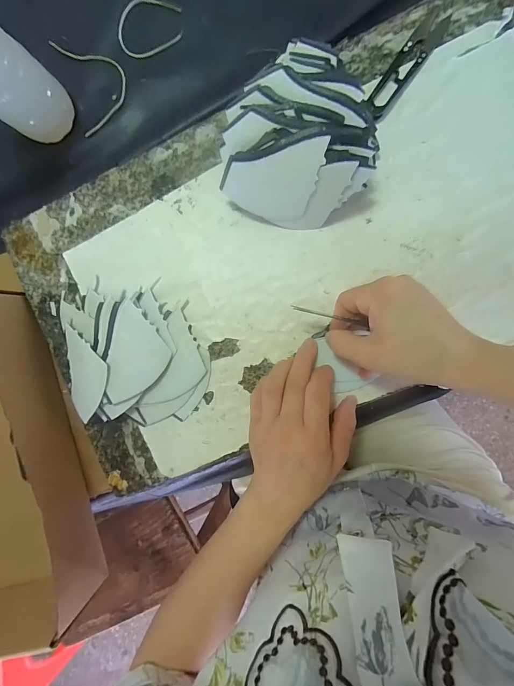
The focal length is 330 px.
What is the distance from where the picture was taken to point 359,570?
210 millimetres

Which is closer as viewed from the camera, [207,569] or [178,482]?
[207,569]

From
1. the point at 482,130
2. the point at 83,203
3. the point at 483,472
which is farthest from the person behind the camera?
the point at 483,472

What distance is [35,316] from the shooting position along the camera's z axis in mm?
340

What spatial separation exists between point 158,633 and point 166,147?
1.471 feet

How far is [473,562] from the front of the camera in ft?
0.64

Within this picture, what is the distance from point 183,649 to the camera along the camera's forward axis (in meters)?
0.28

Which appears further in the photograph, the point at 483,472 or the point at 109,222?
the point at 483,472

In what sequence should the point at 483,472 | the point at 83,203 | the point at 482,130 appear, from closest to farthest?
the point at 482,130 < the point at 83,203 < the point at 483,472

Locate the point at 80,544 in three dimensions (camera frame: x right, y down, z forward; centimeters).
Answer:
(-17.5, 19.9, 32.5)

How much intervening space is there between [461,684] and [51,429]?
0.35 metres

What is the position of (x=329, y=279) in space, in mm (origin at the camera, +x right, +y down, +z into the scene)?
(67, -59, 300)

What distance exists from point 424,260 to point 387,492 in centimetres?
23.5

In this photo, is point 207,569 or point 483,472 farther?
point 483,472

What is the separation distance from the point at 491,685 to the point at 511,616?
0.04 meters

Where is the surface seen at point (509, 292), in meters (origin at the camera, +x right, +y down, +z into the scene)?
(0.216, -0.043, 0.280)

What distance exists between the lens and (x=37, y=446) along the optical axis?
30.5 cm

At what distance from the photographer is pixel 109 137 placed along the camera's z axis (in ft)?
1.11

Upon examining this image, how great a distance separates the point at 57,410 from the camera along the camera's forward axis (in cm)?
34.7

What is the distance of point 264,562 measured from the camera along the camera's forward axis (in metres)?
0.28

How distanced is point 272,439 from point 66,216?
297 millimetres

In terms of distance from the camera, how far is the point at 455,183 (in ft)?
0.93

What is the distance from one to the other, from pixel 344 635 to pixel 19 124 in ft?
1.62
